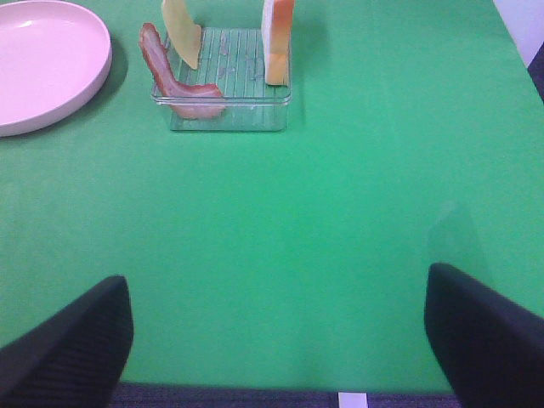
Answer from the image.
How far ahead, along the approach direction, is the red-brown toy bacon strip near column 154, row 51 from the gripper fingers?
32.2 centimeters
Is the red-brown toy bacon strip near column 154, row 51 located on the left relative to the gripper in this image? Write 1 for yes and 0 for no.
1
